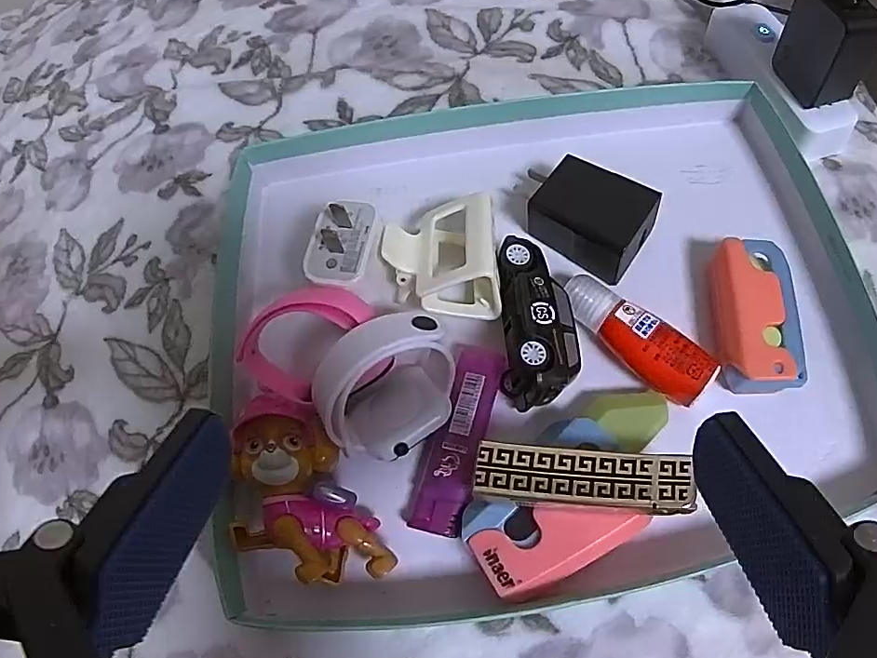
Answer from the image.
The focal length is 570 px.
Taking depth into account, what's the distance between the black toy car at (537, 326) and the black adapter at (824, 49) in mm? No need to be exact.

211 mm

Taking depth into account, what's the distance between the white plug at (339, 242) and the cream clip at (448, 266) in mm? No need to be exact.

46 mm

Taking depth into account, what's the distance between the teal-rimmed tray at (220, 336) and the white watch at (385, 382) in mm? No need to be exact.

82 mm

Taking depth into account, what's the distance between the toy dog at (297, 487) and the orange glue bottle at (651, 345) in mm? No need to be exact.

149 mm

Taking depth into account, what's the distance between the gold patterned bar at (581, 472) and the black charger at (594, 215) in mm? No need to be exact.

112 mm

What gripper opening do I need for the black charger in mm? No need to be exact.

53 mm

